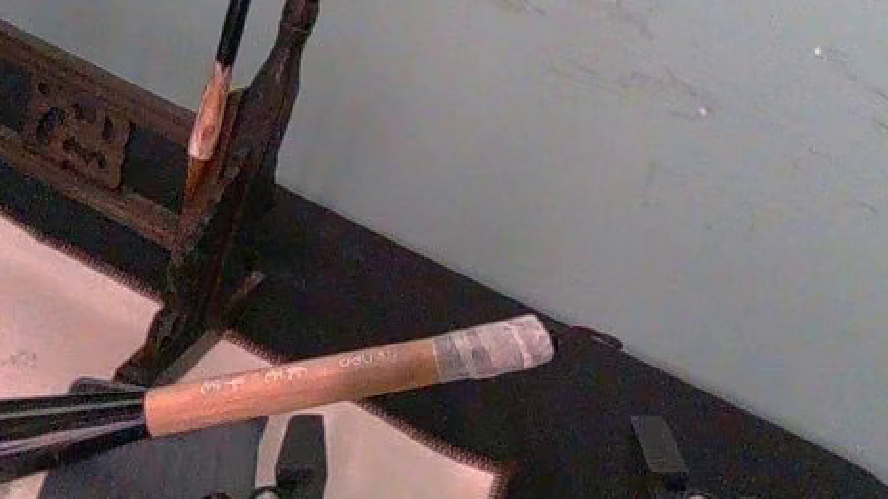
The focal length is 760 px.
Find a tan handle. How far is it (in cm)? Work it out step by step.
Position in the image: (300, 392)
Endpoints: (343, 353), (352, 400)
Span in the image = √((352 − 343)² + (400 − 353)²) = 48 px
Real span ≈ 1.1 cm
Distance from the camera = focal length × real span / span in the image = 760 × 1.1 / 48 = 17.4 cm
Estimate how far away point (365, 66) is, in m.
0.458
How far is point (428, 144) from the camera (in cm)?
46.5
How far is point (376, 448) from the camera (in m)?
0.322
